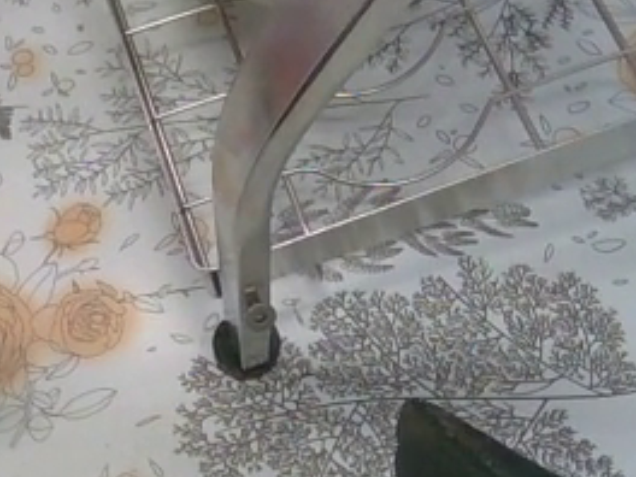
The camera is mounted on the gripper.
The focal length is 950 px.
Operator: Judging from the image, how far is the spot at pixel (191, 357) from the spot at pixel (446, 350)?
a. 8.8 cm
b. 19.1 cm
Robot: a
Operator: In this picture, how far from the camera is the spot at pixel (446, 350)?
a. 18.0 cm
b. 33.4 cm
c. 9.7 cm
d. 5.2 cm
Robot: b
Operator: If I drew a straight line from the spot at pixel (495, 174) to the spot at pixel (75, 432), how long would it be?
a. 2.6 cm
b. 9.2 cm
c. 17.3 cm
d. 4.9 cm
Robot: c
